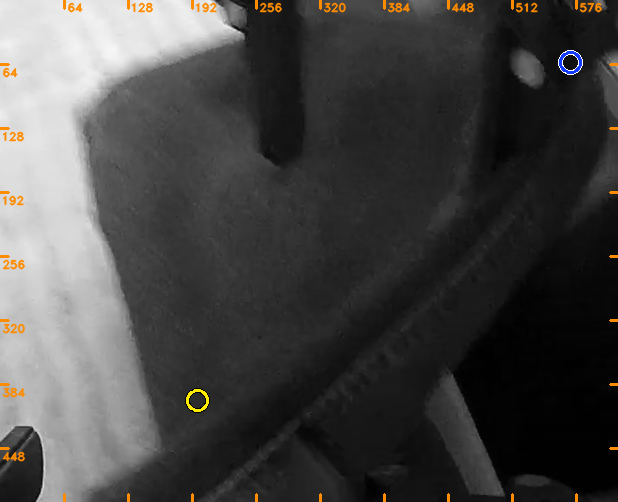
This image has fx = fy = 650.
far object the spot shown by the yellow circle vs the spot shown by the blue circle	the spot shown by the yellow circle
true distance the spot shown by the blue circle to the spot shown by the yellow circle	6.0 inches
